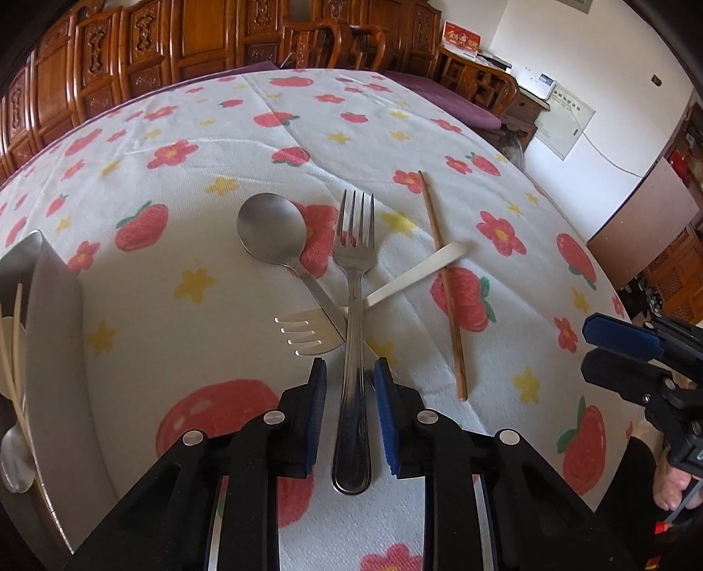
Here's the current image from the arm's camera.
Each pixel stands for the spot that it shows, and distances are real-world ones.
Compute the norm of the vector from the point at (163,405) to the point at (475,120). A rough figure will do. Tell me briefly. ~110 centimeters
Which is nearer in depth, the point at (207,99) or the point at (307,227)? Answer in a sentence. The point at (307,227) is in front.
Can you tell how far the point at (475,120) is from the camera? A rough figure will do. Tell me briefly. Around 75 centimeters.
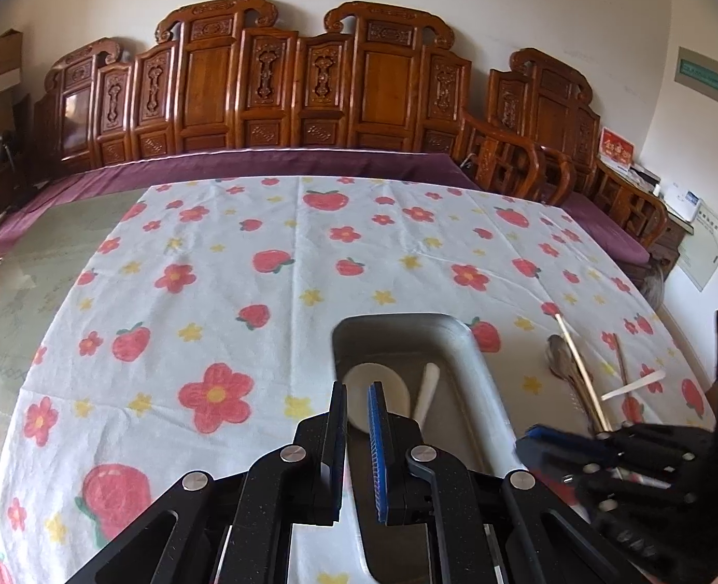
Compute the norm of the vector from the point at (109,443) to the point at (324,471). A rough figure will do. Tell me briefly. ~25 centimeters
Which is nearer in depth, the point at (616,326) or the point at (532,105)? Answer in a sentence. The point at (616,326) is in front.
Can you tell how far the point at (390,137) is from the camera? A rough figure will do. Tell me briefly. Around 117 centimeters.
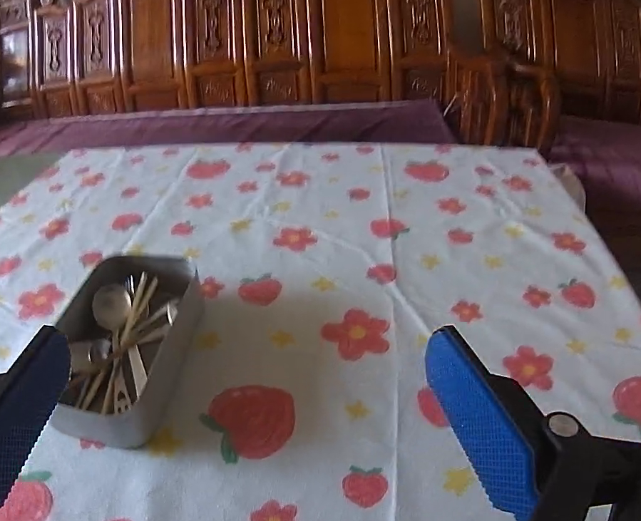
Compute the norm of the vector from the point at (82,328) to the point at (13,279). A rough figure will do. Tell me briefly. ~20 centimeters
Which is nearer in depth, the point at (374,177) or the point at (13,279)? Answer in a sentence. The point at (13,279) is in front.
Can you tell how far the point at (581,35) is from the camera? A rough figure will do. Tell me briefly. Around 117 centimeters.
